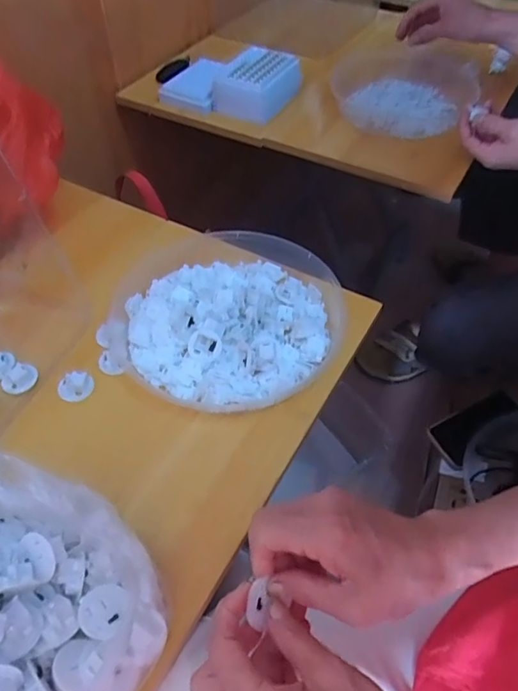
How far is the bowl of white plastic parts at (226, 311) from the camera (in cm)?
51.7
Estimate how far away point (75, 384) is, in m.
0.457
